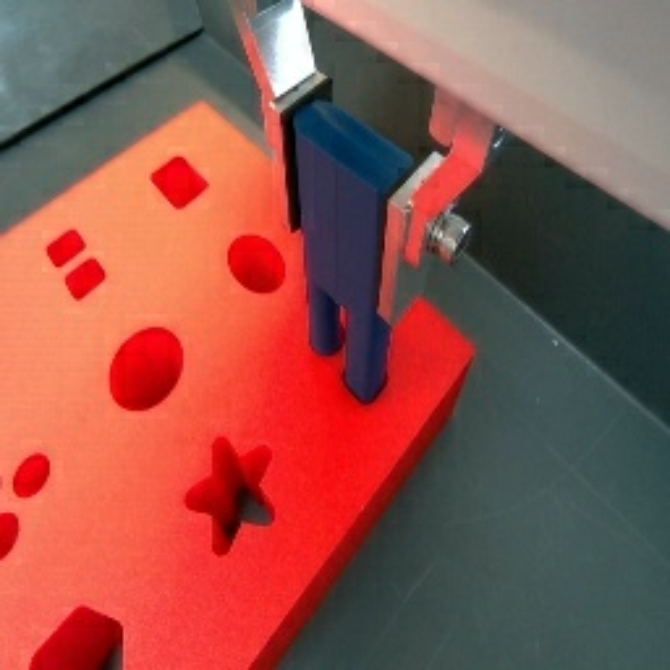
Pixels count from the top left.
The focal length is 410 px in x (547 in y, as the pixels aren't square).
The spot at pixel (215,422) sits 7 inches from the camera.
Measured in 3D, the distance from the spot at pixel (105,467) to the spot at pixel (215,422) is 2 inches.
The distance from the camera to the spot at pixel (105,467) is 7 inches.
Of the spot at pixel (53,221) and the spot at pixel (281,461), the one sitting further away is the spot at pixel (53,221).
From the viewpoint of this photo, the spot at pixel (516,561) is 8 inches away.
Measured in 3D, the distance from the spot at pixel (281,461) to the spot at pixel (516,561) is 5 inches.
